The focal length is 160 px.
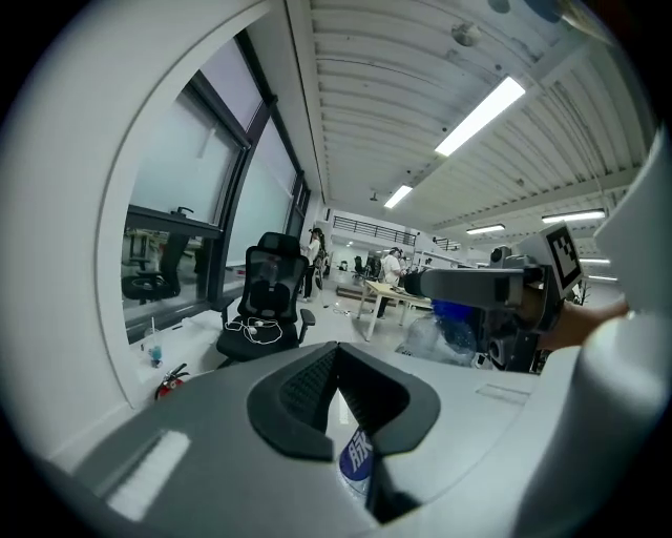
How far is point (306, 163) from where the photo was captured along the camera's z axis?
2.58 metres

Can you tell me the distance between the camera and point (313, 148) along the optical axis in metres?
2.13

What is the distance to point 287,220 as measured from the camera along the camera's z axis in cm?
282.7

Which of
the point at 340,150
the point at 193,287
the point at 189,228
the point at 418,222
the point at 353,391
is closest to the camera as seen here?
the point at 353,391

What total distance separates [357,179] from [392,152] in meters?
1.20

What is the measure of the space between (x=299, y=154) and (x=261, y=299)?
2424 mm

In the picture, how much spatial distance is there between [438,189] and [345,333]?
3.23 metres

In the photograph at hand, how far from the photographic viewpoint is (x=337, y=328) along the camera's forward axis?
234.8 centimetres

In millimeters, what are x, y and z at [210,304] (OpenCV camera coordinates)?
(-1097, 336, 1177)

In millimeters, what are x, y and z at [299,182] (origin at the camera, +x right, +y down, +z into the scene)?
(-679, -1653, 2863)

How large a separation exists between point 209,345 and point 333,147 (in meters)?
3.08

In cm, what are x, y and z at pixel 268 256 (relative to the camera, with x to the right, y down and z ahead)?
(-54.1, -7.8, 123.9)

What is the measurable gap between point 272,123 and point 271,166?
0.55 metres

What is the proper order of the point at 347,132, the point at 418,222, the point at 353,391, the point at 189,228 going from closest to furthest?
the point at 353,391
the point at 189,228
the point at 347,132
the point at 418,222

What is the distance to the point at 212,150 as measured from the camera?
0.83 meters

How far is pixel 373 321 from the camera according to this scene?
206.2cm

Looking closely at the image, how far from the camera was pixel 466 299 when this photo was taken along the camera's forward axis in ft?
0.33

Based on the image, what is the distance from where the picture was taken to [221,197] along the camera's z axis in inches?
43.09

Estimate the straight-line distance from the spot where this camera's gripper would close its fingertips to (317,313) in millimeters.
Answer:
2777

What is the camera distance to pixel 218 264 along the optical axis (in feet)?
3.87

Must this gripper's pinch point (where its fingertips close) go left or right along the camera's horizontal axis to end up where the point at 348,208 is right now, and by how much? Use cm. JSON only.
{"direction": "right", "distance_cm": 37.2}

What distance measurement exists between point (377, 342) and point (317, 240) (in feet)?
7.41

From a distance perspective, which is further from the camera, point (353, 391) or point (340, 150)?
point (340, 150)

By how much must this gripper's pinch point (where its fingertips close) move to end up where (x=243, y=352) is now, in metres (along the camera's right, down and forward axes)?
(-0.518, 0.429, 0.641)

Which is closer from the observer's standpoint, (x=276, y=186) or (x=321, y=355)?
(x=321, y=355)

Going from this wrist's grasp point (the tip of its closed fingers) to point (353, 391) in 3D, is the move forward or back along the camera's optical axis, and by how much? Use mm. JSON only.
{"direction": "back", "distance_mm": 24}

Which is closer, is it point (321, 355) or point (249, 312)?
point (321, 355)
